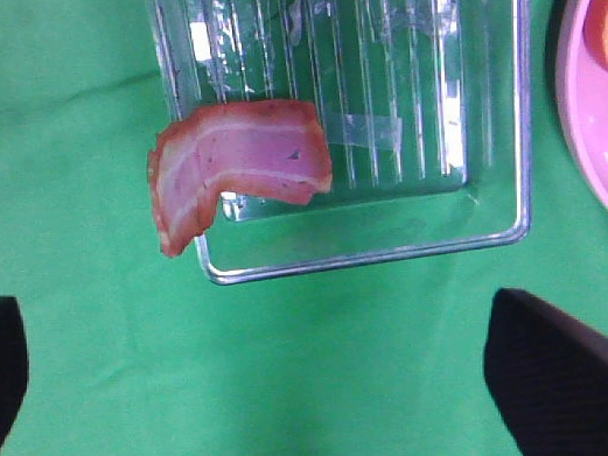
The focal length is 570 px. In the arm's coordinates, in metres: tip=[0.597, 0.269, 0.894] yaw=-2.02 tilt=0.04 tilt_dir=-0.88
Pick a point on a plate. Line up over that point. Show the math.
Plate: pixel (593, 97)
Where the gripper would land: (245, 145)
Offset right in the image ≈ 0.151 m
Offset up in the image ≈ 0.025 m
Image right, in the arm's axes = (cos(yaw), sin(yaw)) = (cos(-2.02), sin(-2.02)) = (-0.434, -0.901)
Image up, in the arm's axes = (-sin(yaw), cos(yaw)) = (0.901, -0.434)
Move = offset right * image right + offset up * image up = 0.151 * (-0.434, -0.901) + 0.025 * (0.901, -0.434) = (-0.043, -0.147) m
Goal = tip + move = (0.597, 0.269) + (-0.043, -0.147) = (0.554, 0.122) m
Length of the move = sqrt((-0.043)^2 + (-0.147)^2) = 0.153 m
Lined up already (within 0.02 m)? 0.153 >= 0.02, so no
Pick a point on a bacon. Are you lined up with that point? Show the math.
Bacon: pixel (261, 148)
Where the gripper would land: (245, 145)
Offset right in the image ≈ 0.008 m
Offset up in the image ≈ -0.002 m
Image right, in the arm's axes = (cos(yaw), sin(yaw)) = (cos(-2.02), sin(-2.02)) = (-0.434, -0.901)
Image up, in the arm's axes = (-sin(yaw), cos(yaw)) = (0.901, -0.434)
Move = offset right * image right + offset up * image up = 0.008 * (-0.434, -0.901) + (-0.002) * (0.901, -0.434) = (-0.005, -0.006) m
Goal = tip + move = (0.597, 0.269) + (-0.005, -0.006) = (0.592, 0.263) m
Length of the move = sqrt((-0.005)^2 + (-0.006)^2) = 0.008 m
Lined up (within 0.02 m)? 0.008 < 0.02, so yes
